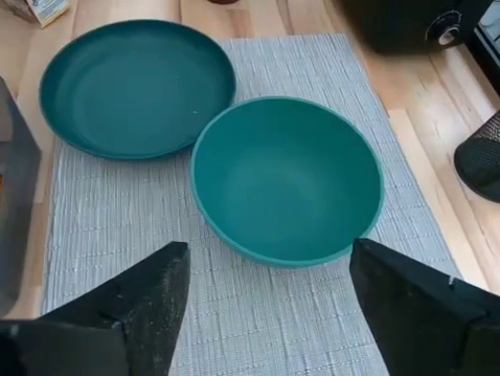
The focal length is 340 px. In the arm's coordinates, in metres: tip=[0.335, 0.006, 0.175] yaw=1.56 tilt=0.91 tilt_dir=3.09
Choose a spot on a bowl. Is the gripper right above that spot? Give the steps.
Bowl: pixel (287, 177)
Going straight down, the gripper lands at: (242, 335)
Offset right in the image ≈ 0.042 m
Offset up in the image ≈ 0.138 m
Image right, in the arm's axes = (cos(yaw), sin(yaw)) = (cos(1.56), sin(1.56)) = (0.011, 1.000)
Image up, in the arm's axes = (-sin(yaw), cos(yaw)) = (-1.000, 0.011)
Move = offset right × image right + offset up × image up = 0.042 × (0.011, 1.000) + 0.138 × (-1.000, 0.011) = (-0.138, 0.044) m
Target = tip + move = (0.335, 0.006) + (-0.138, 0.044) = (0.197, 0.050) m
Distance to move = √((-0.138)² + 0.044²) = 0.145 m
Lined up (within 0.02 m)? 0.145 ≥ 0.02, so no
